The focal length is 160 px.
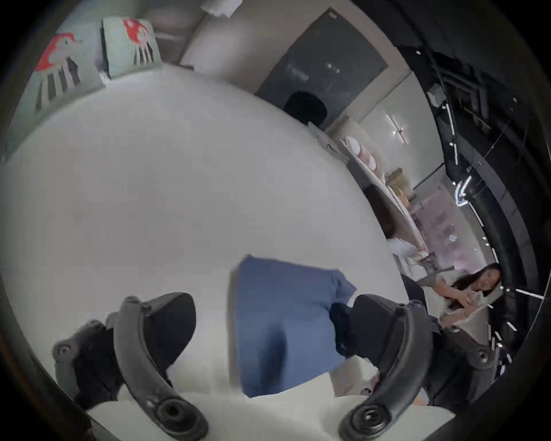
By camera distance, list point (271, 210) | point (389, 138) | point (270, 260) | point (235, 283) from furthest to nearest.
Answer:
point (389, 138)
point (271, 210)
point (270, 260)
point (235, 283)

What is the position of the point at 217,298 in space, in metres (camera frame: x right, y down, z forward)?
(-0.069, 0.093, 0.173)

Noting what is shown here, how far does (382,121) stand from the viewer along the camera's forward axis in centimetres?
246.3

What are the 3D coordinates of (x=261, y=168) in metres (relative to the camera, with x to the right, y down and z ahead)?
(-0.035, -0.128, 0.388)

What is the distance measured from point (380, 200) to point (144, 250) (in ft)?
6.67

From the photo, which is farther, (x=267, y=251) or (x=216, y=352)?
(x=267, y=251)

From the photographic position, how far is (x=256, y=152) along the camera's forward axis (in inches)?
16.46

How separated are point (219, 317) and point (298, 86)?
296.9cm

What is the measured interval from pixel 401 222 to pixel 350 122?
1948 mm

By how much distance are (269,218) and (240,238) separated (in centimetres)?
8.0

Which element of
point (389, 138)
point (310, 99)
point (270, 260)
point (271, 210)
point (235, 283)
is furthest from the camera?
point (389, 138)

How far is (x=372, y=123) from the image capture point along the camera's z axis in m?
2.53

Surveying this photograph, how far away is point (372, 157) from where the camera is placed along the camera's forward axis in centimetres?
272.3

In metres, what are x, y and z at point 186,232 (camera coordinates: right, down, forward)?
(-0.117, 0.017, 0.194)

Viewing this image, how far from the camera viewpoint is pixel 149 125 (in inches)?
9.79

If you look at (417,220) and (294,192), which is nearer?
(294,192)

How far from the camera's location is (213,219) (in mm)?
231

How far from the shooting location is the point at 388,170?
351.8 centimetres

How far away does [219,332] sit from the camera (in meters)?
0.15

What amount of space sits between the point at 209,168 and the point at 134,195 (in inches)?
5.80

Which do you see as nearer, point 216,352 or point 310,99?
point 216,352

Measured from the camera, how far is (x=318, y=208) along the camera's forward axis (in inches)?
17.35

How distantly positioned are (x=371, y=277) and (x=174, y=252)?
19.47 inches
